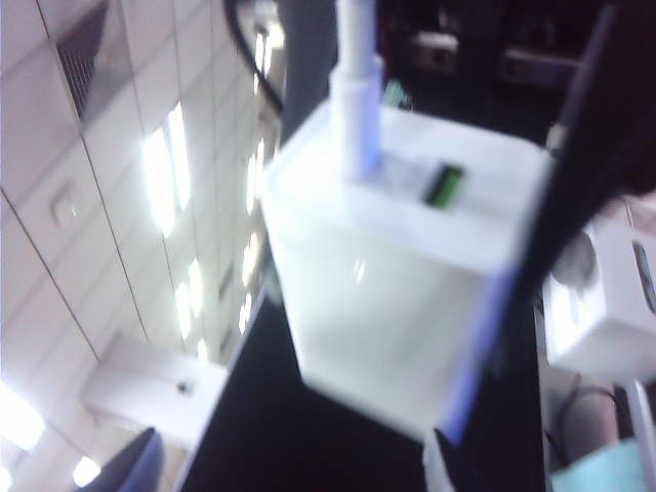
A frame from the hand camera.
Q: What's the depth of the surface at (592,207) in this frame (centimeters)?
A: 8.5 centimeters
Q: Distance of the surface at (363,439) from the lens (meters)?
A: 0.411 meters
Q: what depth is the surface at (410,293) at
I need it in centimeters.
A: 7.6 centimeters
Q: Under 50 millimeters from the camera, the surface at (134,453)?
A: no
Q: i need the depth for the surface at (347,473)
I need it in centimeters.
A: 39.1 centimeters
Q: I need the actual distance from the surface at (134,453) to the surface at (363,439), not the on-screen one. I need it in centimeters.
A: 35.5 centimeters
